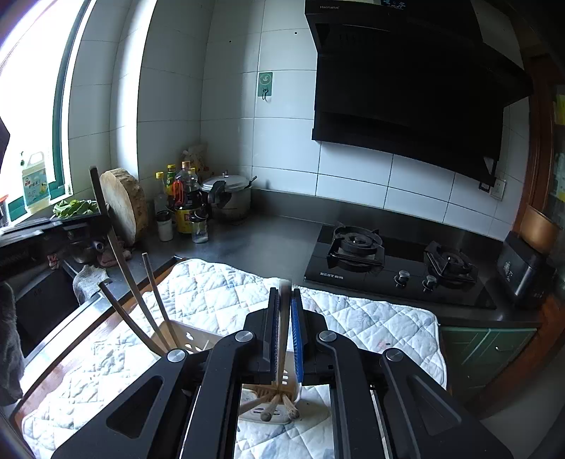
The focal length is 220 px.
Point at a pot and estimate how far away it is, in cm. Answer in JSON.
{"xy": [228, 191], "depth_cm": 85.3}
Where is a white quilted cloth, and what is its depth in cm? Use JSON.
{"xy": [212, 297], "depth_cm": 49.8}
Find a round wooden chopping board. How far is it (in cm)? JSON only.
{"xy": [124, 195], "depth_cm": 56.9}
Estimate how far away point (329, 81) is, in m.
0.68
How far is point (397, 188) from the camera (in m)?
0.86
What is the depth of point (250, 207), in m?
1.07
